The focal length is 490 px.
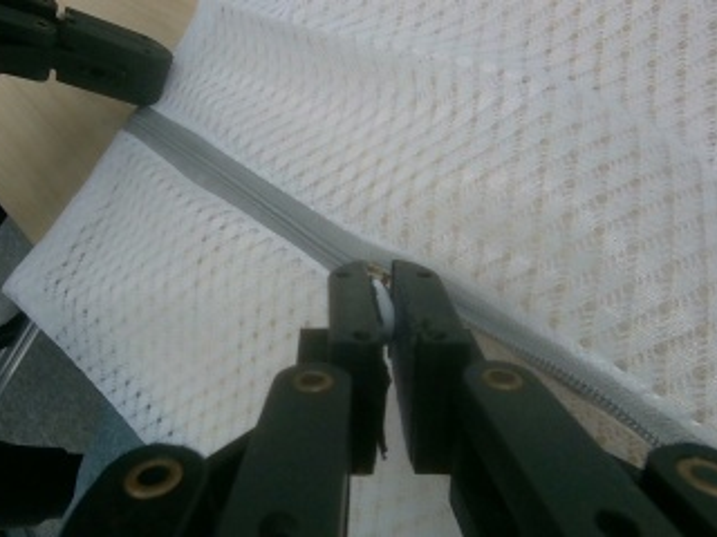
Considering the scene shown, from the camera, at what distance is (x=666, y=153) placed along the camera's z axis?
0.126 metres

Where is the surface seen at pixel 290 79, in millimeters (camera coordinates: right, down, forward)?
(-26, -71, 182)

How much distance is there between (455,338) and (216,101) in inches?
6.25

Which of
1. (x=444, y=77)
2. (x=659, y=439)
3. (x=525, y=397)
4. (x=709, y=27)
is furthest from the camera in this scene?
(x=444, y=77)

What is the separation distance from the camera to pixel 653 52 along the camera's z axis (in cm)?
13.3

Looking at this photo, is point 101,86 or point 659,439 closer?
point 659,439

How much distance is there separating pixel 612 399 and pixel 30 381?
1.376 meters

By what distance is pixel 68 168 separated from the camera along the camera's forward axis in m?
0.228

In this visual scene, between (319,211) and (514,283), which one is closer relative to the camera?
(514,283)

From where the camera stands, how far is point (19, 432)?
113.1 cm

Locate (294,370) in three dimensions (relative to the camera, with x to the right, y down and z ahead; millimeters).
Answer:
(-10, 15, 72)

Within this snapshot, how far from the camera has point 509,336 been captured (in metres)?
0.131

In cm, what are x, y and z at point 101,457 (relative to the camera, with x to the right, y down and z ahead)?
(-12.5, 9.2, 23.0)

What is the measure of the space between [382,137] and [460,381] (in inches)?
4.23

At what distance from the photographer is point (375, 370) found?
3.03 inches

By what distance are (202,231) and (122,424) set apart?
0.375 feet

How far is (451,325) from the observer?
80 mm

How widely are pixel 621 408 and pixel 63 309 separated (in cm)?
19.1

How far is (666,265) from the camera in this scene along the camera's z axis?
0.121 metres

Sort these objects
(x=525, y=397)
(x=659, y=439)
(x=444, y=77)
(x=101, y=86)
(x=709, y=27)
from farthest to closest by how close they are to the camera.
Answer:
(x=101, y=86), (x=444, y=77), (x=709, y=27), (x=659, y=439), (x=525, y=397)

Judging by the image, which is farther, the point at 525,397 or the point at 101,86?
the point at 101,86

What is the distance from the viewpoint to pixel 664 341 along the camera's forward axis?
0.382 ft

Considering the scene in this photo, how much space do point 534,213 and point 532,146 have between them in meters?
0.020
